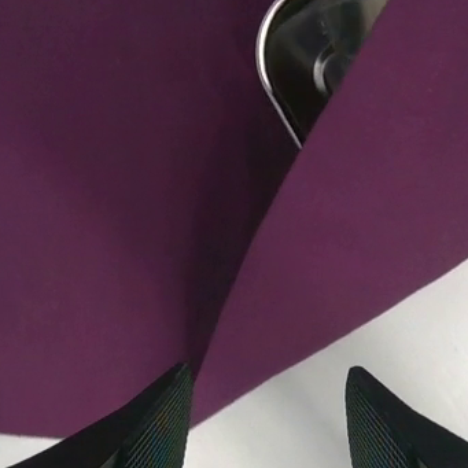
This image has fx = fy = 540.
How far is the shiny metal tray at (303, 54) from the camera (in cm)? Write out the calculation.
True span ≈ 4.8 cm
Edge pixels: (268, 11), (352, 59)
Apparent span = sqrt((352 - 268)^2 + (59 - 11)^2) = 97 px
Depth = focal length * true span / apparent span = 540 * 4.8 / 97 = 26.7 cm
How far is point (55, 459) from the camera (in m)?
0.082
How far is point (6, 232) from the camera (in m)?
0.283
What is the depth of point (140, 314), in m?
0.312
